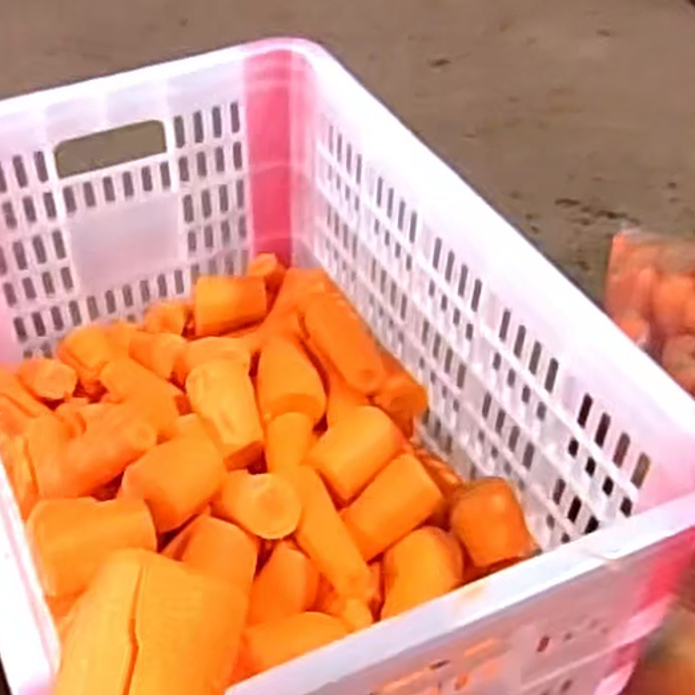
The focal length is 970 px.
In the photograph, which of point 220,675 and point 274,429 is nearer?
point 220,675

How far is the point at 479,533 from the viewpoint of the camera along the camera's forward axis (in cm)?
64.4

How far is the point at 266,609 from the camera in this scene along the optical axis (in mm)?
601

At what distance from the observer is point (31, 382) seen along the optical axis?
79.3 cm

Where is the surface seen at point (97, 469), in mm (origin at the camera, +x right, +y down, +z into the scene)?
(-169, 82, 647)

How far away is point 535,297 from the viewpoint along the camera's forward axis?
0.587 meters

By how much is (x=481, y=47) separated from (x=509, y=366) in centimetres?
133.0

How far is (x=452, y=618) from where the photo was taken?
0.418m

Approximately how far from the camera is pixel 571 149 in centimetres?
156.1

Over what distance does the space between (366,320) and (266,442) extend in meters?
0.150

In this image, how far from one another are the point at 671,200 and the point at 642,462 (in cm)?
106.2

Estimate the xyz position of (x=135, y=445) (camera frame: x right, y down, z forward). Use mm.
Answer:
(-143, 66, 645)

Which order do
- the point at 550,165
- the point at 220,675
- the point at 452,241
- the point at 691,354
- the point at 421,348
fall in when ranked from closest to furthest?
the point at 220,675
the point at 452,241
the point at 421,348
the point at 691,354
the point at 550,165

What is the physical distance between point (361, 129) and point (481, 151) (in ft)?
2.778

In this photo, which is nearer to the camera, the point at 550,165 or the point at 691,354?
the point at 691,354

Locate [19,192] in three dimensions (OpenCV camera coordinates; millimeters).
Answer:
(-254, -120, 733)

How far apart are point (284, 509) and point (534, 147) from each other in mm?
1088

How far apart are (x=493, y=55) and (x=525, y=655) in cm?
149.5

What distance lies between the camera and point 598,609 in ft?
1.661

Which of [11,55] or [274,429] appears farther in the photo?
[11,55]

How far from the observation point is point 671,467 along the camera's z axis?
1.702 ft

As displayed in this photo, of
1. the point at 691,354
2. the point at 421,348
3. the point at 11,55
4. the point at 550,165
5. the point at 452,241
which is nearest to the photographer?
the point at 452,241

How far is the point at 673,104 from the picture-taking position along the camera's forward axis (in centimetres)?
171.2
